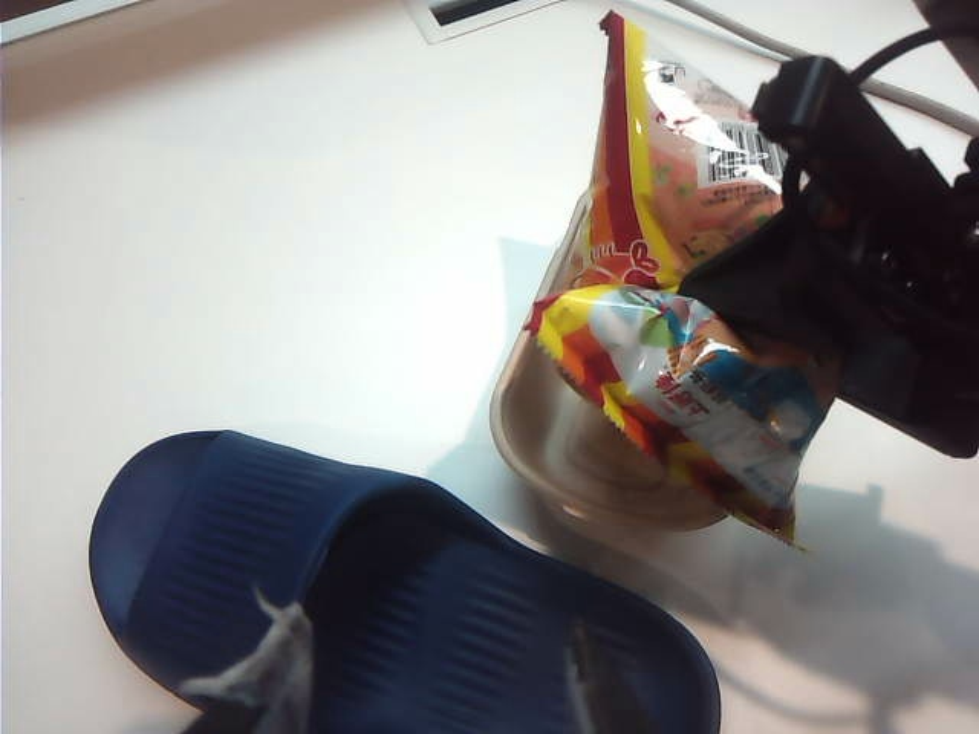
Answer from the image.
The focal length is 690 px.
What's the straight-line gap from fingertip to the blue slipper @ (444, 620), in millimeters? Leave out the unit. 201
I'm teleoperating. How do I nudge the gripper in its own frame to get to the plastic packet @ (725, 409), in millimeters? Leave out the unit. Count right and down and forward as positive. [73, 28, 106]
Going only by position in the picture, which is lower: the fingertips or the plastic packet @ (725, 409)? The fingertips
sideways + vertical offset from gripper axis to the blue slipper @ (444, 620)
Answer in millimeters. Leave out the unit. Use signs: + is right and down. [-16, 149]
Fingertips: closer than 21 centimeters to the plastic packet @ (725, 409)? Yes
